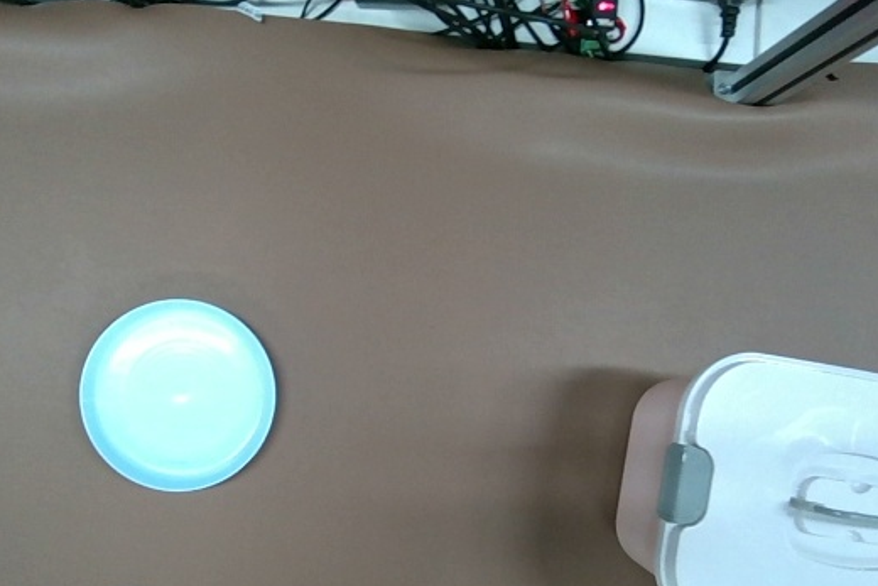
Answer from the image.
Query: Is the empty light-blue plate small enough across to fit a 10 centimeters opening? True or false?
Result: false
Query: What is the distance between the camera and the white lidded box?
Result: about 54.2 centimeters
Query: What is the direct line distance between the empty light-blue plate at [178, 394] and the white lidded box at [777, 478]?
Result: about 54.4 centimeters
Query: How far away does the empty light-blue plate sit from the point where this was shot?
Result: about 64.4 centimeters
